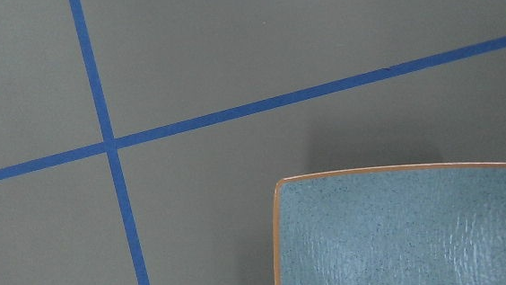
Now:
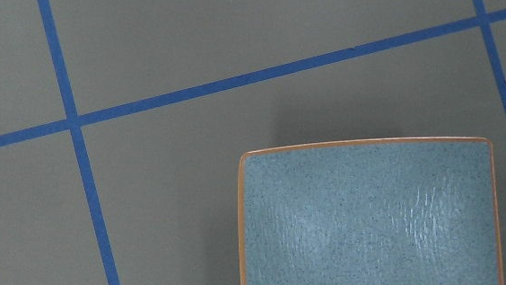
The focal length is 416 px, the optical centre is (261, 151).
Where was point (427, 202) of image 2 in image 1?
[467, 229]
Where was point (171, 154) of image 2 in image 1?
[205, 176]
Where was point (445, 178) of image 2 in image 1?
[486, 204]
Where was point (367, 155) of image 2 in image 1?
[405, 180]
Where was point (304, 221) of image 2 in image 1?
[340, 248]
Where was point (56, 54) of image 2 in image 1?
[94, 78]
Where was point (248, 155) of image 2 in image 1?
[283, 181]
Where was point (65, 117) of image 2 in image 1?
[101, 140]
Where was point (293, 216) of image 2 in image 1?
[329, 243]
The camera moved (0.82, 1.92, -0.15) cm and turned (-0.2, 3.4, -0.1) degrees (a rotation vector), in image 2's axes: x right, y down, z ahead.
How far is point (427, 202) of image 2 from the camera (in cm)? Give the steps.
Match in image 1: (467, 229)
Lens distortion: small
Without the rotation = (467, 229) rotated by (0.2, -3.4, 0.1) degrees = (437, 226)
Parallax in y = 226 − 202 = 24 px
Pixels from centre = 226 − 151 = 75 px
Depth = (focal length × move down − pixels from centre × move ahead) ÷ parallax = (416 × 1.92 − 75 × (-0.15)) ÷ 24 = (798.72 − (-11.25)) ÷ 24 = 809.97 ÷ 24 = 33.7 cm
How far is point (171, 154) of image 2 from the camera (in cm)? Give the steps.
Match in image 1: (205, 176)
Lens distortion: small
Without the rotation = (205, 176) rotated by (0.2, -3.4, 0.1) degrees = (180, 175)
Parallax in y = 175 − 154 = 21 px
Pixels from centre = 175 − 151 = 24 px
Depth = (focal length × move down − pixels from centre × move ahead) ÷ parallax = (416 × 1.92 − 24 × (-0.15)) ÷ 21 = (798.72 − (-3.6)) ÷ 21 = 802.32 ÷ 21 = 38.2 cm
